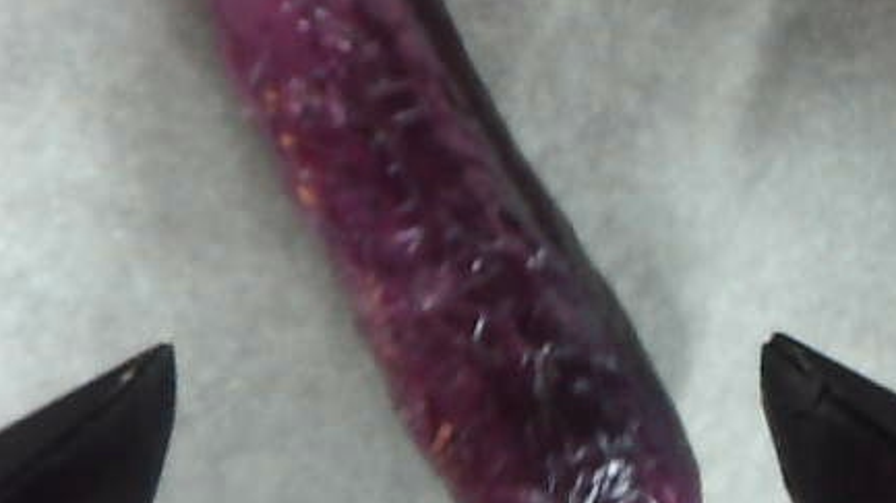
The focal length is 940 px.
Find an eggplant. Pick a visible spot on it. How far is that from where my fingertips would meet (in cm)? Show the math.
Where the fingertips would meet: pixel (472, 369), depth ~ 13.3 cm
Eggplant: pixel (416, 179), depth ~ 14.3 cm
Ahead = object depth - fingertip depth = 14.3 - 13.3 = 1.0 cm
Right of the fingertips ~ -0.8 cm
Down from the fingertips ~ -2.7 cm
Straight-line distance = sqrt(ahead**2 + right**2 + down**2) = sqrt(1.0**2 + (-0.8)**2 + (-2.7)**2) = 3.0 cm
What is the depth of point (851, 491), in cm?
10.8
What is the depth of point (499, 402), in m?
0.15
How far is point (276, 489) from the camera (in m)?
0.19
